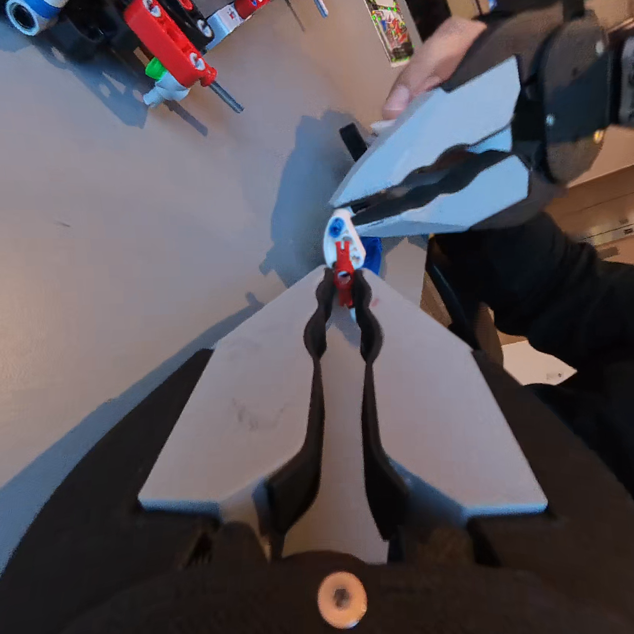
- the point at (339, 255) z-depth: 0.145m
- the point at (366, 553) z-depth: 0.179m
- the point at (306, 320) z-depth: 0.105m
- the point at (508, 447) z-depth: 0.071m
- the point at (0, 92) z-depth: 0.106m
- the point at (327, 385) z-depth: 0.187m
